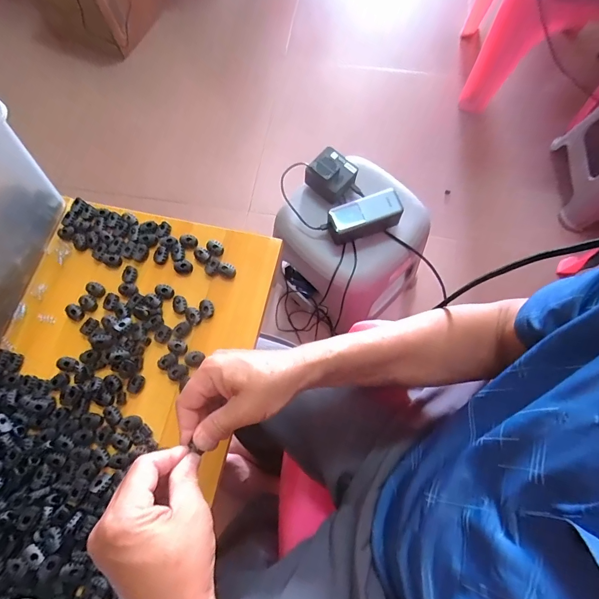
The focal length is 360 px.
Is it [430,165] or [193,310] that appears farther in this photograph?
[430,165]

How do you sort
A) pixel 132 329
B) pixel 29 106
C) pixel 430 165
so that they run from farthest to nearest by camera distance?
pixel 430 165, pixel 29 106, pixel 132 329

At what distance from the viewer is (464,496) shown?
30.4 centimetres

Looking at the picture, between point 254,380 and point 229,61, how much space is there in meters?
1.415

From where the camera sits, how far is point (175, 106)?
1.338 metres

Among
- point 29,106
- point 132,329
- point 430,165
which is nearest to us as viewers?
point 132,329

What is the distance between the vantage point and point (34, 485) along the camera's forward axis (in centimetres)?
36.6

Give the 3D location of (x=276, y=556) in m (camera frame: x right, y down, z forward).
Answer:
(-0.039, 0.431, 0.588)

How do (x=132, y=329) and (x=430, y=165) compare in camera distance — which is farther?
(x=430, y=165)

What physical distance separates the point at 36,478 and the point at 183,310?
8.96 inches

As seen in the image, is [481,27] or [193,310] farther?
[481,27]

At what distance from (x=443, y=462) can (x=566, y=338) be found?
16.3cm

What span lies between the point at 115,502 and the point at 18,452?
20.6 centimetres

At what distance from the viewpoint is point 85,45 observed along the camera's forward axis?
1250 millimetres

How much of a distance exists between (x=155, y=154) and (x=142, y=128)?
0.090m

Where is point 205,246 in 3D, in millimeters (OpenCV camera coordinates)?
(-119, -67, 458)

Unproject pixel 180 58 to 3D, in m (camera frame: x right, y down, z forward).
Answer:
(-0.415, -0.838, 1.272)

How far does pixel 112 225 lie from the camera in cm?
47.2

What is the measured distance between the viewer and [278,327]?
35.97 inches

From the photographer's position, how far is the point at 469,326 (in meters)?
0.360

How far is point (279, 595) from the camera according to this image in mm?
432

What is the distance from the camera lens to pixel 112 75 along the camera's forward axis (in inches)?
47.82

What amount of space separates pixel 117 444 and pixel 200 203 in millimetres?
1015
